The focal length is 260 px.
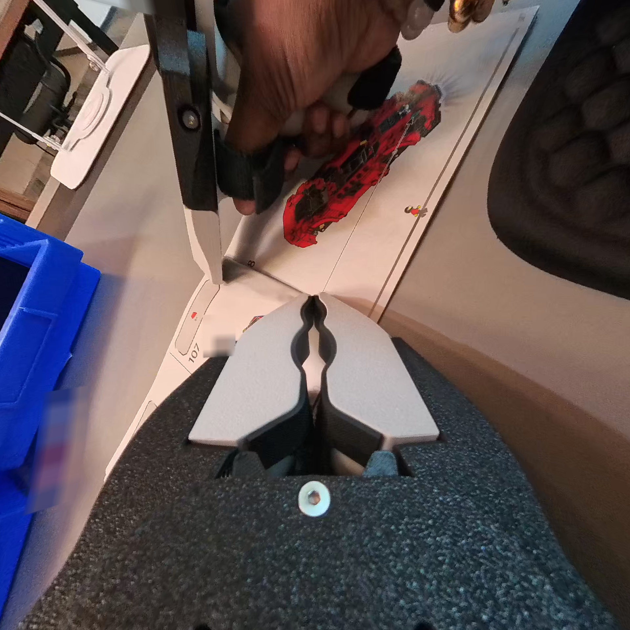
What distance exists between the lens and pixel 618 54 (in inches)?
3.66

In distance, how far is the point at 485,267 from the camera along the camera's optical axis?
4.50 inches

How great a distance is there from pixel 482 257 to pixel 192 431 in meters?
0.127

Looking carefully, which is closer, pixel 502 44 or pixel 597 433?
pixel 597 433

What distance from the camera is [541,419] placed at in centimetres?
9.5

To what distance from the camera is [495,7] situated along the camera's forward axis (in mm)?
140

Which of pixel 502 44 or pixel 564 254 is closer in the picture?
pixel 564 254

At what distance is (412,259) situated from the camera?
13.0 centimetres

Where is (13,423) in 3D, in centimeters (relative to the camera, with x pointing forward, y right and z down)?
(21.8, -24.8, 9.0)

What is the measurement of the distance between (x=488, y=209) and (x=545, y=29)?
9.7cm

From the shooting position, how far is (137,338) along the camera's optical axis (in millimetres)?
221

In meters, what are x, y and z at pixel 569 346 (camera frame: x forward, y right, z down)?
(0.096, 0.092, 0.011)

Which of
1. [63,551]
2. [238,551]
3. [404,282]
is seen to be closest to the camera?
[238,551]

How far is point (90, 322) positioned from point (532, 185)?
1.156 ft

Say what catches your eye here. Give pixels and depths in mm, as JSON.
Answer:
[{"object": "black chair seat", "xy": [562, 170], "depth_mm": 93}, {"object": "lego instruction booklet", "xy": [375, 221], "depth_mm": 144}, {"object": "blue bin", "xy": [41, 324], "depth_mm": 224}, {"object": "white lid", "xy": [92, 115], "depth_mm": 380}]

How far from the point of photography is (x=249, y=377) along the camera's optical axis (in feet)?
0.265

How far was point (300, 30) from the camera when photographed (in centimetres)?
10.1
